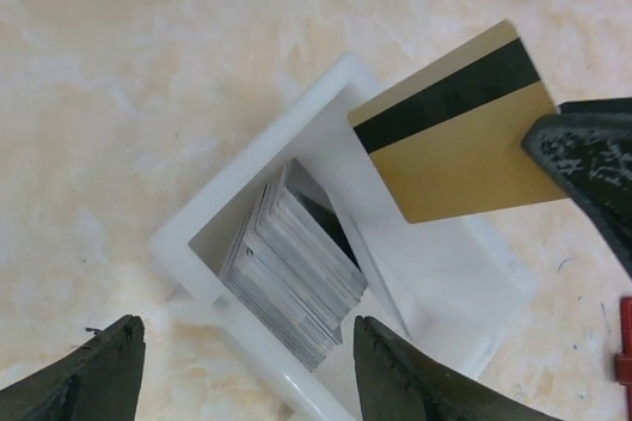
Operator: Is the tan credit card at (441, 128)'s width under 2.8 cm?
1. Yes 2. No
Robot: 2
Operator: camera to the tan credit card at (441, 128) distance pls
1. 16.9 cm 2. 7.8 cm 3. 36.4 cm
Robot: 1
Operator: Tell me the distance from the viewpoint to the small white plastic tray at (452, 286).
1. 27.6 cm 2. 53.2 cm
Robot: 1
